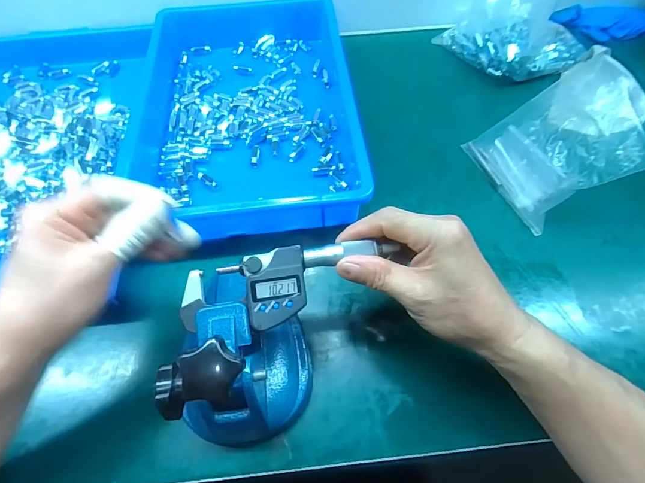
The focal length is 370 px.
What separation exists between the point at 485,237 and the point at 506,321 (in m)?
0.155

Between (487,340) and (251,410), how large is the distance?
0.554ft

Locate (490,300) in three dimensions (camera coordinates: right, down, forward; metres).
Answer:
(0.113, 0.039, 0.247)

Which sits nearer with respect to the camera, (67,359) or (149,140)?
(67,359)

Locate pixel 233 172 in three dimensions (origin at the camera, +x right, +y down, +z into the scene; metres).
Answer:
(-0.104, -0.082, 0.437)

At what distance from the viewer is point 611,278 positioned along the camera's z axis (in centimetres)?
35.8

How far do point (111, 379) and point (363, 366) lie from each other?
8.66 inches

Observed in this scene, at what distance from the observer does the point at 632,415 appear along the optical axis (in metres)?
0.239

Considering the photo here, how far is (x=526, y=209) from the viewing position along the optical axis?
392 mm

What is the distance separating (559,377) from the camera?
238mm

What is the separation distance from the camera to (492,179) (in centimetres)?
41.4

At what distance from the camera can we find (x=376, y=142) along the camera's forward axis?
46.8cm

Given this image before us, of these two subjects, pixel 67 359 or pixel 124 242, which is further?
pixel 67 359

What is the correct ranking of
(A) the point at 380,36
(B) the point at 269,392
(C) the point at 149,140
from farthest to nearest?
(A) the point at 380,36 → (C) the point at 149,140 → (B) the point at 269,392

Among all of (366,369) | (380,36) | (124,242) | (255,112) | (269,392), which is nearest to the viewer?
(124,242)

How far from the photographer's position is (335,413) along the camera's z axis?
308 mm

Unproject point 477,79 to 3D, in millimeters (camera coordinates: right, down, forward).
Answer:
(226, -237, 533)

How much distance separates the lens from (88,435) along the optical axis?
309 mm

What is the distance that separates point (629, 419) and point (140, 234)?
1.127 ft

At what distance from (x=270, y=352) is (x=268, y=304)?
65mm

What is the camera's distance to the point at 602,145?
0.341m

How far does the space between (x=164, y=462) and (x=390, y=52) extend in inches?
23.35

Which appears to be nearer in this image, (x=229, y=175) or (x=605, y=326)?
(x=605, y=326)
